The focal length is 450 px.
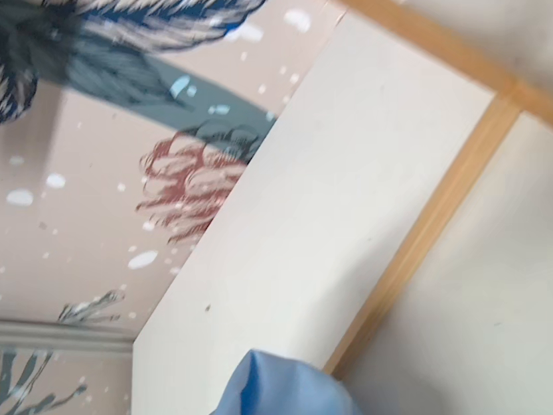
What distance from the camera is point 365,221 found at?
353 mm

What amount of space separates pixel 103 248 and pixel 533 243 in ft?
2.248

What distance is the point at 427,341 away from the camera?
0.273 m

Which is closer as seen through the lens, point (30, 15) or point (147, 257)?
point (30, 15)

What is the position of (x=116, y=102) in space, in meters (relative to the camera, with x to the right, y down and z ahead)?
(-0.189, -0.115, 0.570)

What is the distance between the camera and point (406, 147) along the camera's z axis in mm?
330

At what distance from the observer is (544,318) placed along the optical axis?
0.211 metres

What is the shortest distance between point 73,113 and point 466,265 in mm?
495

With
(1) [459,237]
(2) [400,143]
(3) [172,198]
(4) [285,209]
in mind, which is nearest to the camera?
(1) [459,237]

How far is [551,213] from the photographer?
22.1cm

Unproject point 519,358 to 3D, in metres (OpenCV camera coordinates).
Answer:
(0.128, 0.074, 0.217)

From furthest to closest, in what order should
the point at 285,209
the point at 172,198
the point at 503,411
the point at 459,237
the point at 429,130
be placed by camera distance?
the point at 172,198
the point at 285,209
the point at 429,130
the point at 459,237
the point at 503,411

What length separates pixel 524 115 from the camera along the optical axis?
24.7 cm

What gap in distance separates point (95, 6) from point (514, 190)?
434mm

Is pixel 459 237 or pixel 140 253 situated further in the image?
pixel 140 253

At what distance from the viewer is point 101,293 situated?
0.859 metres

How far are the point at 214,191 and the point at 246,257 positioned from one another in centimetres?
17.7

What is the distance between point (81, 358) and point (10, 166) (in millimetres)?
462

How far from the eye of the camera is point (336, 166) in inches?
15.93

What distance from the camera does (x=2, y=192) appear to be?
656 millimetres

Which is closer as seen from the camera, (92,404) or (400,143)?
(400,143)

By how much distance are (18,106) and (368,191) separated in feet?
1.425

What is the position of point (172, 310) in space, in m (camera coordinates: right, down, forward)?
(-0.168, 0.161, 0.745)
